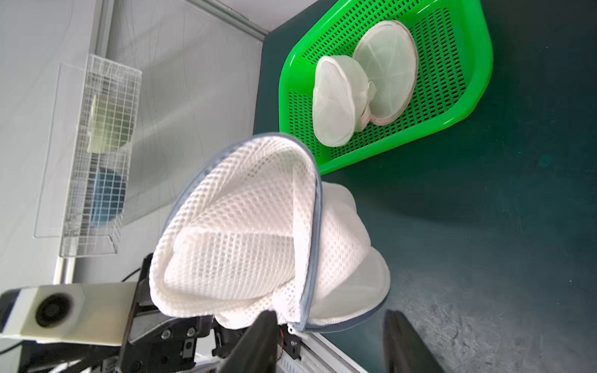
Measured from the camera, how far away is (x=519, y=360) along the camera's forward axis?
0.26 meters

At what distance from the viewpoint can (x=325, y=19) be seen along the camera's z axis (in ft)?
1.46

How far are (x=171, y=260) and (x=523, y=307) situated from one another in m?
0.36

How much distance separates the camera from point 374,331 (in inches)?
16.37

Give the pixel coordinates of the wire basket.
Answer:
(102,151)

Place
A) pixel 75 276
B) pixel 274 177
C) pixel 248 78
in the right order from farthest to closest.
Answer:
pixel 248 78, pixel 75 276, pixel 274 177

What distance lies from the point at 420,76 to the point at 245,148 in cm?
36.0

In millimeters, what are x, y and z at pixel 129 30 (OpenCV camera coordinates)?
(-417, -364, 675)

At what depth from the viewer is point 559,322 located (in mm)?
239

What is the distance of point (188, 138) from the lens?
2.526ft

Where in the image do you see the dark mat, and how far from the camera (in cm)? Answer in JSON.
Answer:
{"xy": [540, 274], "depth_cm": 25.5}

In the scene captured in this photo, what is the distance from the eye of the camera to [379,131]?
17.42 inches

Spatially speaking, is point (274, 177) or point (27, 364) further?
point (27, 364)

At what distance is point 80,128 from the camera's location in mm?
543

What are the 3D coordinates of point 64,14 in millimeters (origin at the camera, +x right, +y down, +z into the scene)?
(-514, -356, 616)

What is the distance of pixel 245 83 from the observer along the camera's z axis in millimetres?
853

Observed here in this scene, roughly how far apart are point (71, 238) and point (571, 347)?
2.624 ft

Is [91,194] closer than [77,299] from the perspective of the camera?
No

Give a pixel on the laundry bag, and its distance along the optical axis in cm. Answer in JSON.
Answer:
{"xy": [238, 236], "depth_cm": 15.3}

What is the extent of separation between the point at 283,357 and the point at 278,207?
1.880 feet
